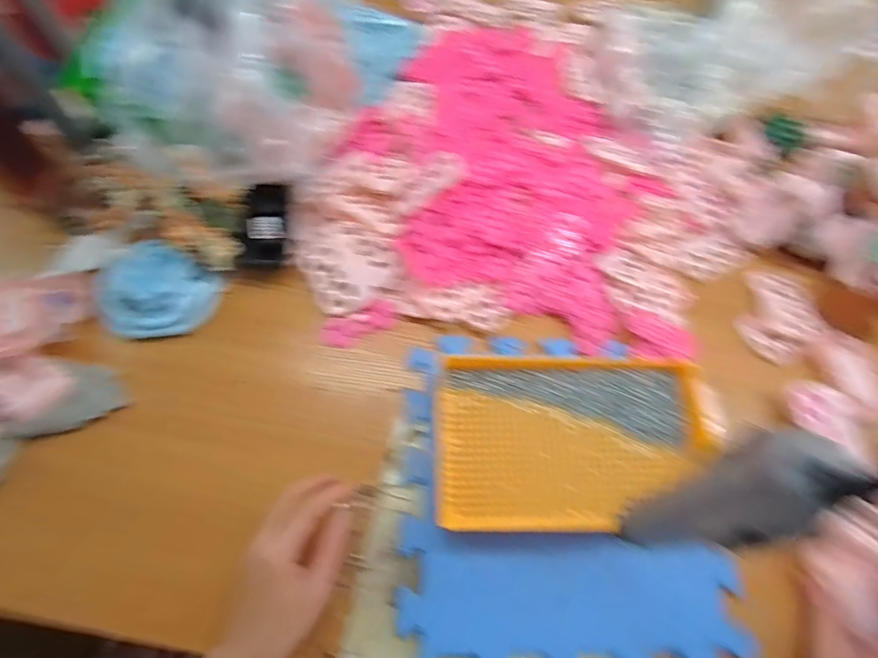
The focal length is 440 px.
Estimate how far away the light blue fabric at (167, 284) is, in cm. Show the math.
Edges: (94, 289), (224, 289)
Real size ≈ 13.2 cm
Apparent size = 224 - 94 = 130 px
Distance from the camera = focal length * real size / apparent size = 440 * 13.2 / 130 = 44.7 cm
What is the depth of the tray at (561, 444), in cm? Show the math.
Edges: (432, 433), (725, 433)
Real size ≈ 26.7 cm
Apparent size = 725 - 432 = 293 px
Distance from the camera = focal length * real size / apparent size = 440 * 26.7 / 293 = 40.1 cm
